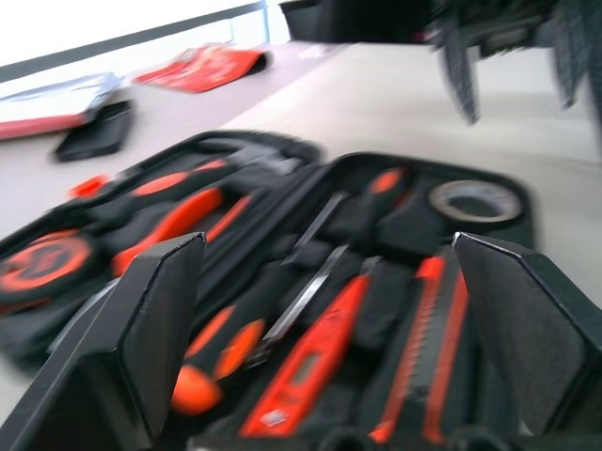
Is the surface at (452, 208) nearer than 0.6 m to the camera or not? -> Yes
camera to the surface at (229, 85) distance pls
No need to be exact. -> 0.62 m
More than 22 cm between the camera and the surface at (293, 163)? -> Yes
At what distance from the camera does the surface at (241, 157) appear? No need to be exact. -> 0.32 m
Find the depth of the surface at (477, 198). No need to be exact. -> 0.25 m
